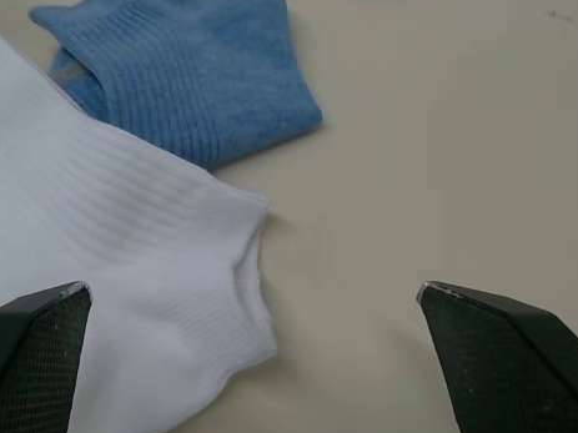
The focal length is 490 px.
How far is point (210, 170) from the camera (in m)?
0.176
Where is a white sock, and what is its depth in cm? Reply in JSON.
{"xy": [8, 196], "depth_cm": 17.3}
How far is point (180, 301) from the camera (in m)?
0.143
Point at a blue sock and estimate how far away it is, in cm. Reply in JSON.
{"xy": [194, 71], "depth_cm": 18.5}
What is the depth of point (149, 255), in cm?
15.5
